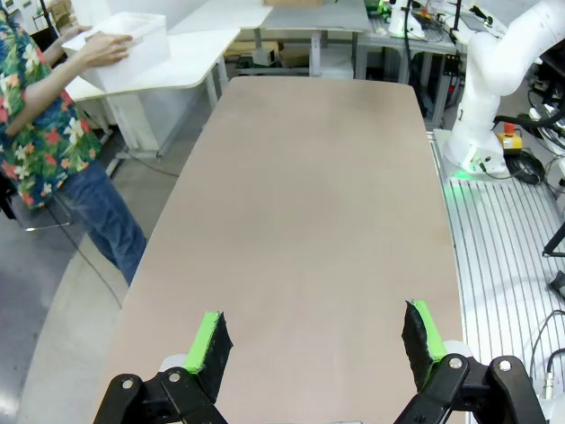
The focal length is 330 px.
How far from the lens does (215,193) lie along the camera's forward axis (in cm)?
69.9

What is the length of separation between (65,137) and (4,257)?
1.796 m

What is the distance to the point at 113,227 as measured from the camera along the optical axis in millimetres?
1029

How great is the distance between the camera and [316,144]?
2.574 ft

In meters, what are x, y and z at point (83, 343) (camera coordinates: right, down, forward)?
(-1.011, 0.664, 1.344)

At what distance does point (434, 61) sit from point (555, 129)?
163.8cm

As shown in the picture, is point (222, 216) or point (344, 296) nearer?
point (344, 296)

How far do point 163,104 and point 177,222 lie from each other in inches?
72.89

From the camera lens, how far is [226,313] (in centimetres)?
52.0

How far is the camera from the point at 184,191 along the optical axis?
2.328 feet

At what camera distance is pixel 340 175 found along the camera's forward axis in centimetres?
71.1

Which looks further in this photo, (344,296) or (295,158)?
(295,158)

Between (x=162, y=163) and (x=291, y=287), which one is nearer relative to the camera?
(x=291, y=287)

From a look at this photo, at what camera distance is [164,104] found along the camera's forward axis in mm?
2216

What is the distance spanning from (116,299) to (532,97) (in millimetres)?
4912

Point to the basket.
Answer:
(133, 51)

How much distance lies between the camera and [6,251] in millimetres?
1756

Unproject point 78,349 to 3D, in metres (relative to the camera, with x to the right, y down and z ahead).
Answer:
(-1.037, 0.694, 1.319)
